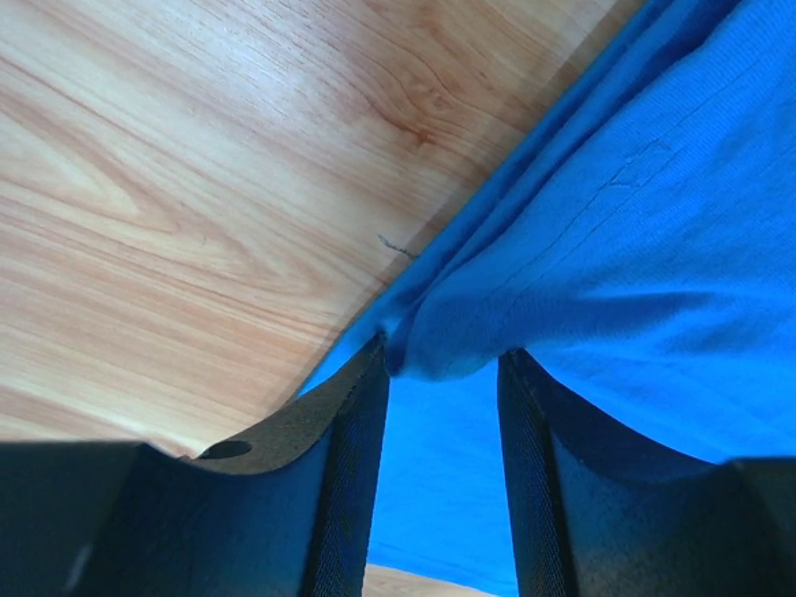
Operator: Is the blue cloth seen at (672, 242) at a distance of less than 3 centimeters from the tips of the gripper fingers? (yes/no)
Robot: no
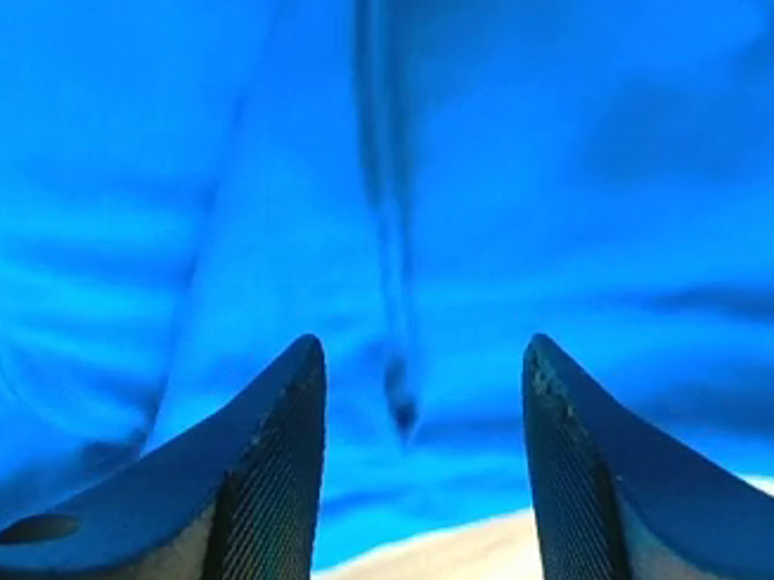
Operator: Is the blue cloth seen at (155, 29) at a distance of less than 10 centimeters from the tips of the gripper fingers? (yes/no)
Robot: yes
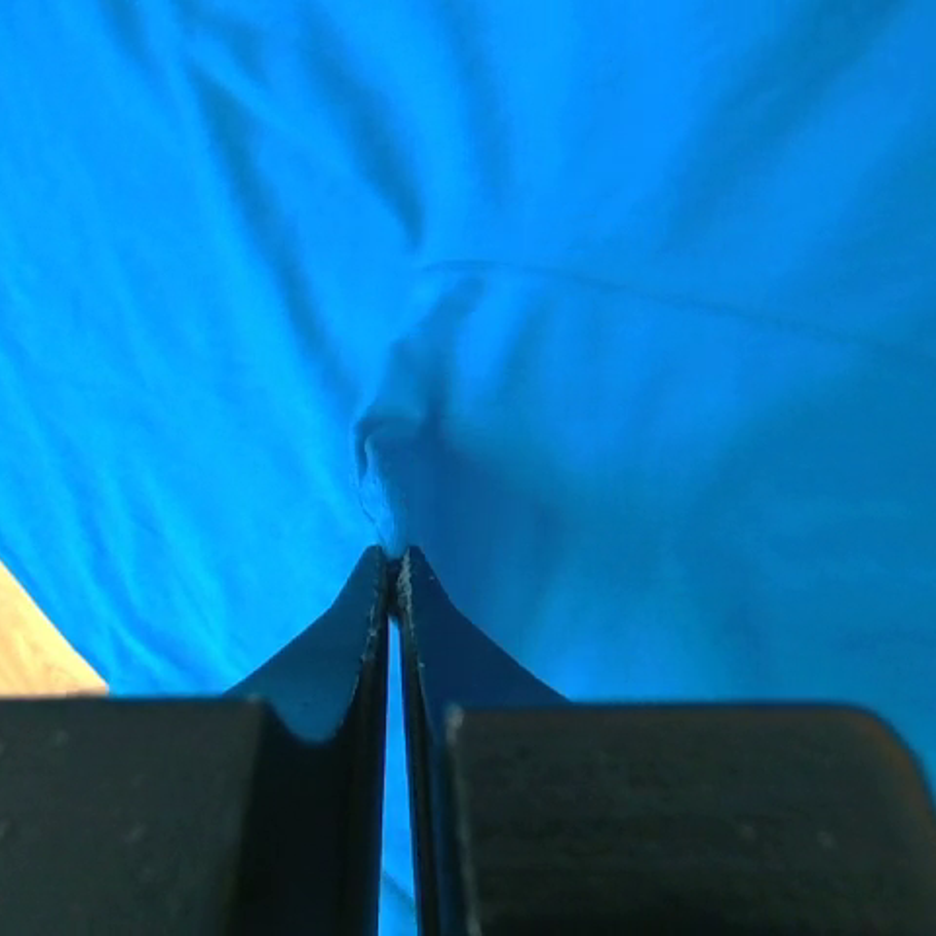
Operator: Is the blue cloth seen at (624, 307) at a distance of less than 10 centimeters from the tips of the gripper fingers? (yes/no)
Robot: yes
